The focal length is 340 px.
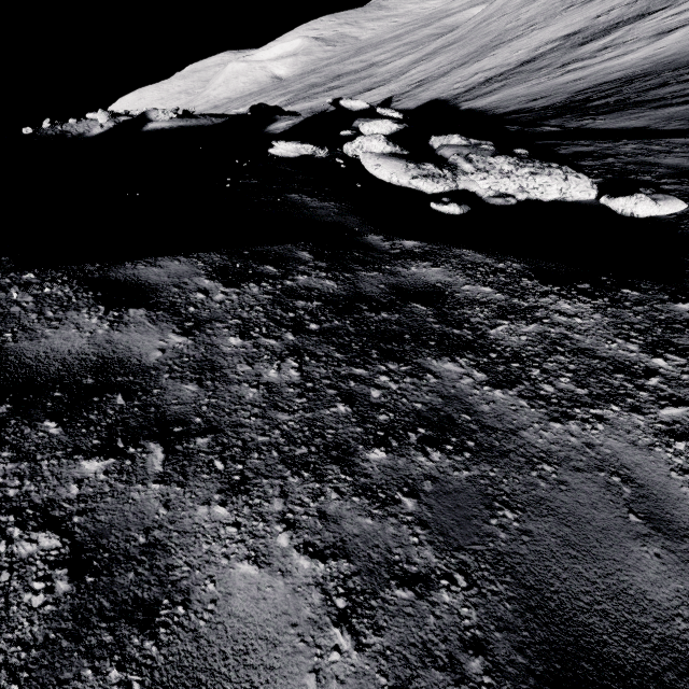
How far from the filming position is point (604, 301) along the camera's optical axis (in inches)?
115

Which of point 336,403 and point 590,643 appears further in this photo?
point 336,403

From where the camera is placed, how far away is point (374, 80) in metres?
63.7

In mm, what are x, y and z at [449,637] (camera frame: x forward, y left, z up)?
(1291, -393, -1099)

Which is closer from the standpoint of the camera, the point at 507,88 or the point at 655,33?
the point at 655,33

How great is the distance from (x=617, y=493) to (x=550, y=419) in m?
0.47

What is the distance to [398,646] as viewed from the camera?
4.16 feet

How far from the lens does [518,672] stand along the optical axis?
123 cm

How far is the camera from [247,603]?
52.5 inches

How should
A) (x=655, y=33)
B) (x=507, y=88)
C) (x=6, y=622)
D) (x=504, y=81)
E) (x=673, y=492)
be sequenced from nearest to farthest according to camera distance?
(x=6, y=622)
(x=673, y=492)
(x=655, y=33)
(x=507, y=88)
(x=504, y=81)

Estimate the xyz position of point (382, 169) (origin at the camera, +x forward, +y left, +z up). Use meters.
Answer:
(5.52, -0.61, 2.80)

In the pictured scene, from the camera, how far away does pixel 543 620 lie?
1.34 meters

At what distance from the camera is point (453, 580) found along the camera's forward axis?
142cm

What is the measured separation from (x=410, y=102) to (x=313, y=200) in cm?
3934

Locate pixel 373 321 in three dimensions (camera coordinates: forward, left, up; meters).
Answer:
(2.70, -0.22, 0.18)

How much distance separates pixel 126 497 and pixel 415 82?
5582 centimetres

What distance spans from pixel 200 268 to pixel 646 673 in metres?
3.59

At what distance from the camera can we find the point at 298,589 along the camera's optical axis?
137 centimetres

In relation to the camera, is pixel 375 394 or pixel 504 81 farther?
pixel 504 81

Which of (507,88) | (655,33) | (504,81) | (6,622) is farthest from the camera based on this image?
(504,81)

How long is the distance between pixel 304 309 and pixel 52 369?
5.49 ft

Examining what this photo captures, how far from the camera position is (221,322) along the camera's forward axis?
258 centimetres

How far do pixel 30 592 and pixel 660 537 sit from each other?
8.81 feet
